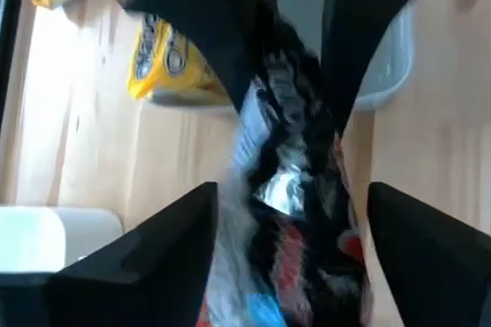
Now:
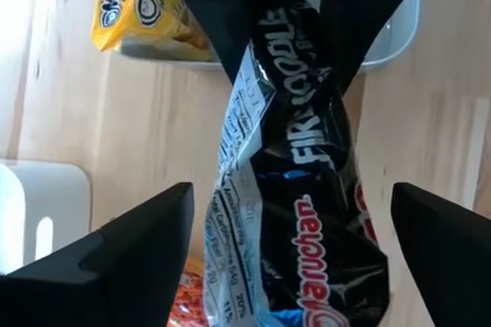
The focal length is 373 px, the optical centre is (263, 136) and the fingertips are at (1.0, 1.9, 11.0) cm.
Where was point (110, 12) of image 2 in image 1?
[143, 66]
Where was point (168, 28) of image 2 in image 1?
[192, 78]
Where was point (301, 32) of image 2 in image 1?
[299, 71]
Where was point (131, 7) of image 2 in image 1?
[160, 62]
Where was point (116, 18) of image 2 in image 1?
[148, 72]
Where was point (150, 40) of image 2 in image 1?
[178, 89]
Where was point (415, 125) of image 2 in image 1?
[427, 155]
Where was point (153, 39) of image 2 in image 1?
[180, 88]
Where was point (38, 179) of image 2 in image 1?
[76, 221]
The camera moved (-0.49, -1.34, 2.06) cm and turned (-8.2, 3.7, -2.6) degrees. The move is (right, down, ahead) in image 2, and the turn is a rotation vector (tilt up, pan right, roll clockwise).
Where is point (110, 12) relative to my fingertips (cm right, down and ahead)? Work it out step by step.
Same point in image 1: (143, 66)
Lens distortion: small, but there's too little parallax to triangulate reliably
Depth ≈ 19.9 cm
Right of the camera = (x - centre x) · depth / focal length = (110 - 263) · 19.9 / 373 = -8.2 cm
Down from the camera = (y - centre y) · depth / focal length = (12 - 136) · 19.9 / 373 = -6.6 cm
From the fingertips = (right, down, depth) - fingertips = (-8.2, -6.6, 19.9) - (1.0, 1.9, 11.0) = (-9.2, -8.5, 8.9) cm
Between the fingers? no
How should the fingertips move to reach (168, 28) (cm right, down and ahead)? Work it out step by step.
Same point in image 1: (192, 78)
Lens distortion: small
Corrected for the turn = (192, 78) rotated by (8.2, -3.7, 2.6) degrees = (168, 16)
Shift in y = 16 - 28 = -12 px
Pixels from centre = 16 - 136 = -120 px
Depth = (focal length · move down - pixels from centre · move ahead) / shift = (373 · (-1.34) - (-120) · 2.06) / (-12) = (-499.82 - (-247.2)) / (-12) = -252.62 / (-12) = 21.1 cm
Right of the camera ≈ -5.5 cm
Down from the camera ≈ -6.2 cm
From the fingertips = (right, down, depth) - fingertips = (-5.5, -6.2, 21.1) - (1.0, 1.9, 11.0) = (-6.5, -8.1, 10.1) cm
Between the fingers? no
